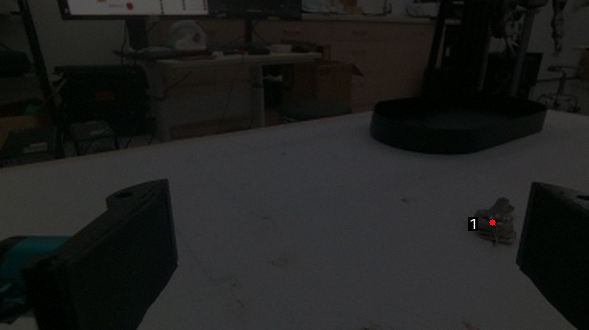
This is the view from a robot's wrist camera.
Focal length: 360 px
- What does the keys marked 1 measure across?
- 2.9 cm.
